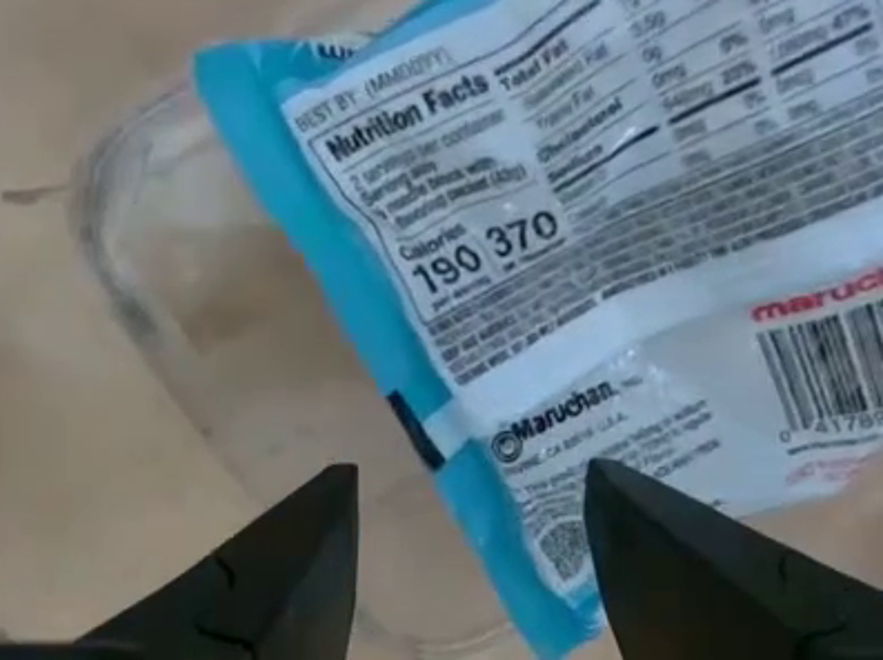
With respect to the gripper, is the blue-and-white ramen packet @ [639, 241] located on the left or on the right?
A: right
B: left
A

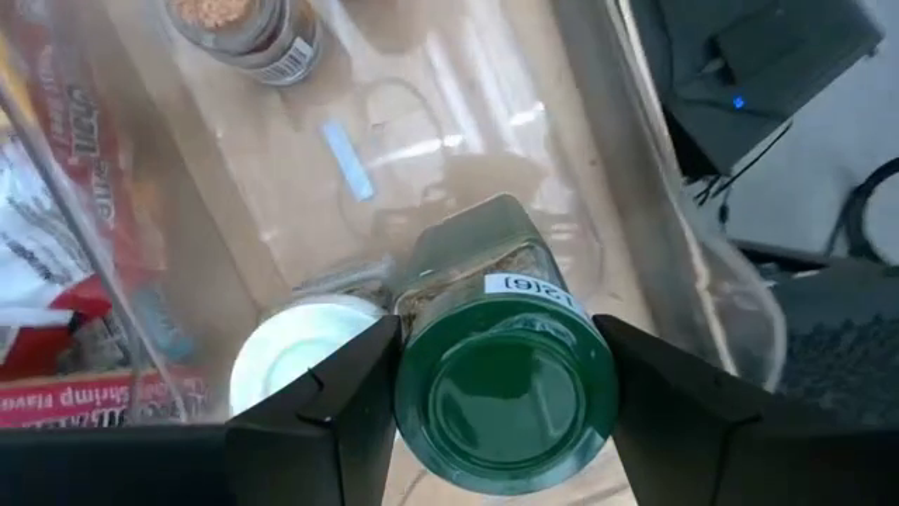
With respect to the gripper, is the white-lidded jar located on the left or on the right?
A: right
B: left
B

